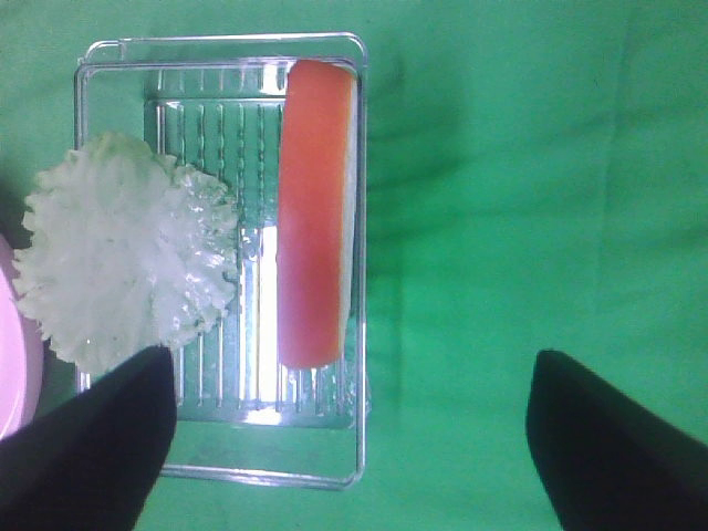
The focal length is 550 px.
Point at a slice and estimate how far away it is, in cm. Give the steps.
Location: (318, 144)
Endpoints: (309, 366), (323, 62)
Size in the image = √((323 − 309)² + (366 − 62)²) = 304 px
Physical size ≈ 9.4 cm
Depth = focal length × physical size / size in the image = 550 × 9.4 / 304 = 17.0 cm
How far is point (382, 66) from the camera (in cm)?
28.3
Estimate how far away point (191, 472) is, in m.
0.30
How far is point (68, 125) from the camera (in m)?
0.30
